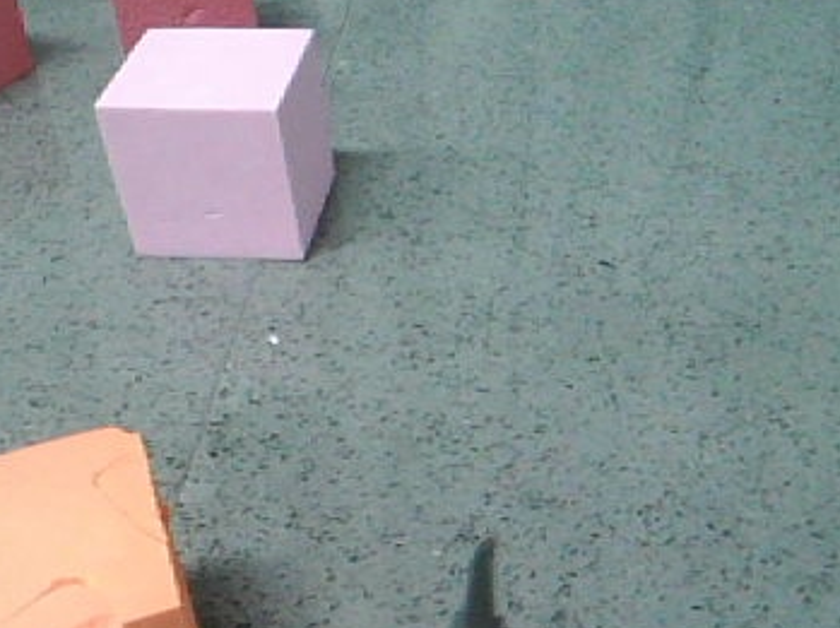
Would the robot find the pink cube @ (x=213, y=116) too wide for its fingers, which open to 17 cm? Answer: no
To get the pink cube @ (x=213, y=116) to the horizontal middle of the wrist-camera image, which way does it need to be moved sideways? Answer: right
